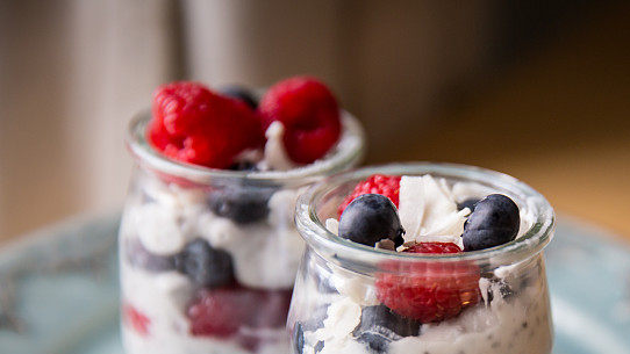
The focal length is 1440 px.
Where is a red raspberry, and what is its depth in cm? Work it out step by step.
Pixel: (201, 125)
Endpoints: (152, 113), (262, 141)
Size in pixels = √((262 - 152)² + (141 - 113)²) = 114 px
Actual size ≈ 2.8 cm
Depth = focal length × actual size / size in pixels = 1440 × 2.8 / 114 = 35.4 cm
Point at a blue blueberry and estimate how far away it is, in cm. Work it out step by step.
Pixel: (382, 327)
Endpoints: (352, 331), (419, 326)
Size in pixels = √((419 - 352)² + (331 - 326)²) = 67 px
Actual size ≈ 1.4 cm
Depth = focal length × actual size / size in pixels = 1440 × 1.4 / 67 = 30.1 cm
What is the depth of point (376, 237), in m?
0.31
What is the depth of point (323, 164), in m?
0.36
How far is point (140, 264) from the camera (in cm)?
36.1
